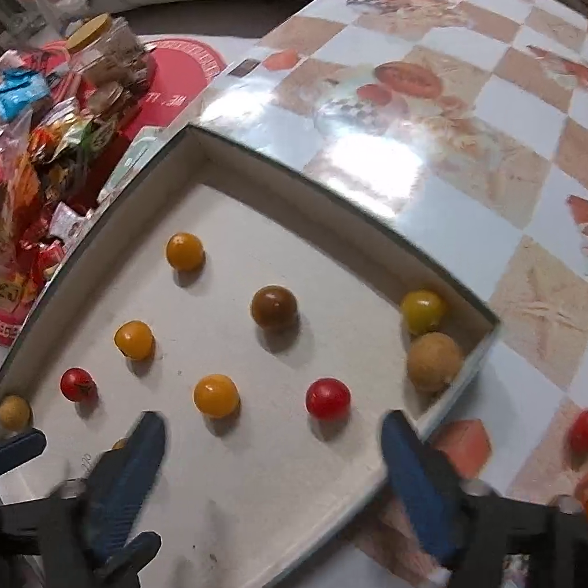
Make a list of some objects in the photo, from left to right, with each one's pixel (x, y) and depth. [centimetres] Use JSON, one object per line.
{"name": "red cherry tomato", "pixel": [77, 384], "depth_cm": 18.6}
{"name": "plastic jar", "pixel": [104, 49], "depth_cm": 45.1}
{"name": "yellow cherry tomato", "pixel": [134, 339], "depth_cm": 18.3}
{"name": "yellow cherry tomato", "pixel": [185, 252], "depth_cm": 18.9}
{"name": "yellow cherry tomato", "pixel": [216, 396], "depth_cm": 16.2}
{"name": "red cherry tomato", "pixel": [327, 398], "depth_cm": 15.1}
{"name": "yellow cherry tomato", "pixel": [422, 311], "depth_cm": 14.7}

